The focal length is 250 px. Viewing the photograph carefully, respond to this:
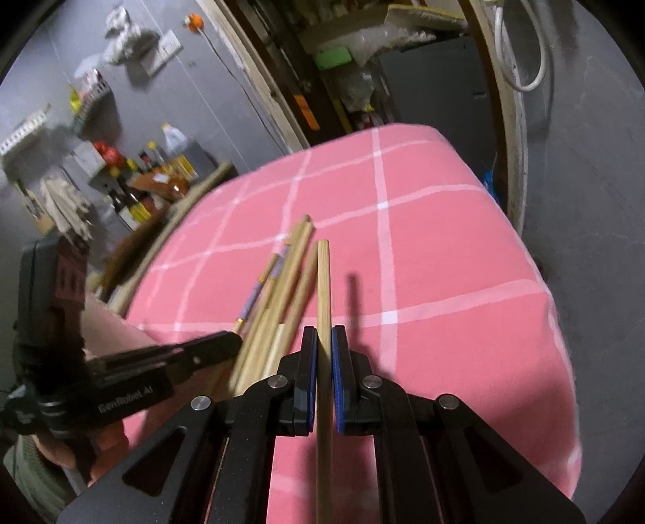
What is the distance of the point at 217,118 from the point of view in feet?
2.118

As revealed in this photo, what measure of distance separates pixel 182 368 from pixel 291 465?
0.271ft

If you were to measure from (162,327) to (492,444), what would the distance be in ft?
1.029

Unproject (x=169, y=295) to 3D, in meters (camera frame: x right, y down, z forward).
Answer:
(-0.196, 0.034, 0.279)

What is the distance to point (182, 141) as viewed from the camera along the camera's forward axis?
0.639 metres

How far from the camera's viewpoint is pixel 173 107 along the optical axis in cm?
60.5

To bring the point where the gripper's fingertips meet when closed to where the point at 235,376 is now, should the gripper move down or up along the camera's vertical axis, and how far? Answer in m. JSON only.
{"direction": "down", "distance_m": 0.038}

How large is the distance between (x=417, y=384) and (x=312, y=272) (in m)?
0.116

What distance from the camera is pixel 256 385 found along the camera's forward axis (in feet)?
0.253

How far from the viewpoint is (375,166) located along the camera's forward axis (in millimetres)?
254

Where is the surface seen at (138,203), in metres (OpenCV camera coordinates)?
(-0.651, -0.236, 0.689)

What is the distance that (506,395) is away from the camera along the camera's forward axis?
81 millimetres

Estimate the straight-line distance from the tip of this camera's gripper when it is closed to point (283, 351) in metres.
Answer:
0.039

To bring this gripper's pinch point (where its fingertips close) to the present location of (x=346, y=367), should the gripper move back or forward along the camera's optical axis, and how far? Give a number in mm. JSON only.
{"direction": "back", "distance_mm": 39}

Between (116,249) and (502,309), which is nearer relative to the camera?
(502,309)

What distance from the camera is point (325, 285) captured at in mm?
137

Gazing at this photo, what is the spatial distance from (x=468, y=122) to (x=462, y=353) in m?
1.136

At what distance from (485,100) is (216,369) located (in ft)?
4.144

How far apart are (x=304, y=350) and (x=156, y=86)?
96.9cm

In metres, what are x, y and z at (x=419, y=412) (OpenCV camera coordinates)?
(0.033, 0.047, 0.067)

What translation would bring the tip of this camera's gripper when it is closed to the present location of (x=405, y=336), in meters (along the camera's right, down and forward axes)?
(0.047, 0.001, 0.002)

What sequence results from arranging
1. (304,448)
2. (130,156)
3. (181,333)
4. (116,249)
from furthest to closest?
1. (130,156)
2. (116,249)
3. (181,333)
4. (304,448)

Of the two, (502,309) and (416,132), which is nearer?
(502,309)

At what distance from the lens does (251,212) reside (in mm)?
310

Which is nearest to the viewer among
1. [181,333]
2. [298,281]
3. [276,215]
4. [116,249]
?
[298,281]

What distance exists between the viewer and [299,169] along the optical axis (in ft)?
1.096

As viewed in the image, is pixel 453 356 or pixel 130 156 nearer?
pixel 453 356
